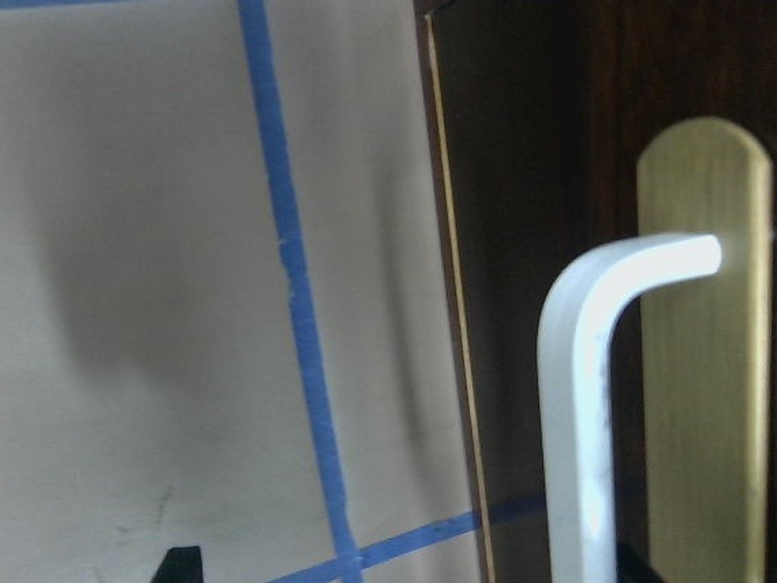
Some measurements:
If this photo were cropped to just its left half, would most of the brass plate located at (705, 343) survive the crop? No
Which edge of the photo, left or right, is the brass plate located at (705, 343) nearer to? Right
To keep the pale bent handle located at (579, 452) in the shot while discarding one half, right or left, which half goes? Left
